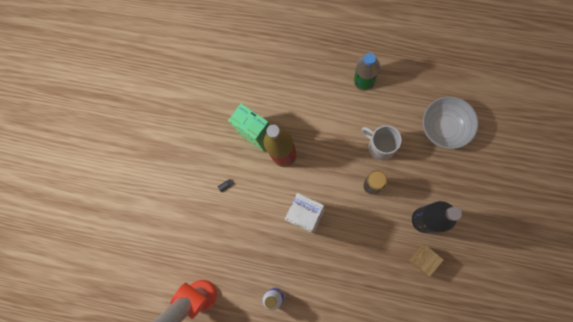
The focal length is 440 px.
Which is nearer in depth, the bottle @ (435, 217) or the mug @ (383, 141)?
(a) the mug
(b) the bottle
b
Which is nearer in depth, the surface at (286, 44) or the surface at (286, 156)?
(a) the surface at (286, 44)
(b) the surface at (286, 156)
b
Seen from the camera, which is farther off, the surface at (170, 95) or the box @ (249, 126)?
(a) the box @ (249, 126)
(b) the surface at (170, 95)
b
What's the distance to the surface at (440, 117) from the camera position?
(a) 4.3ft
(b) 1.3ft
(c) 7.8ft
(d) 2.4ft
a
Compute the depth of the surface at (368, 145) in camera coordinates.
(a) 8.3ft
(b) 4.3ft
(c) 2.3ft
b
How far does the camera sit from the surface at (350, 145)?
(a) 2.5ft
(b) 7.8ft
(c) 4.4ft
c
